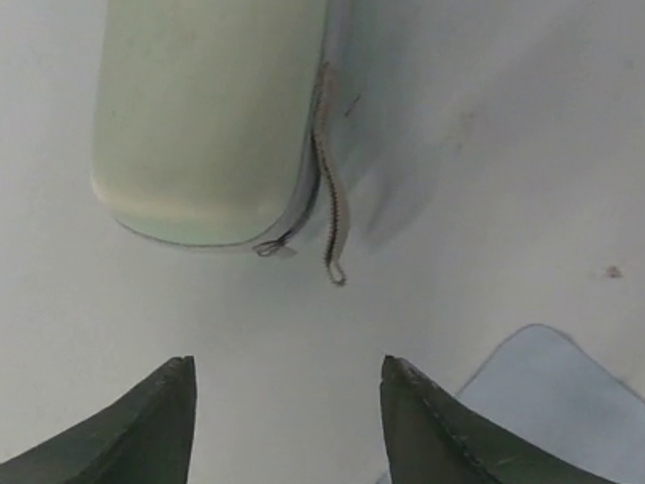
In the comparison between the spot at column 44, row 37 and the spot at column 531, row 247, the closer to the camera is the spot at column 531, row 247.
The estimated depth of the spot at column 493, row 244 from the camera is 218 mm.
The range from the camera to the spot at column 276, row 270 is 230 mm.
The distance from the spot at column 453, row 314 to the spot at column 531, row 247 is 35 mm.
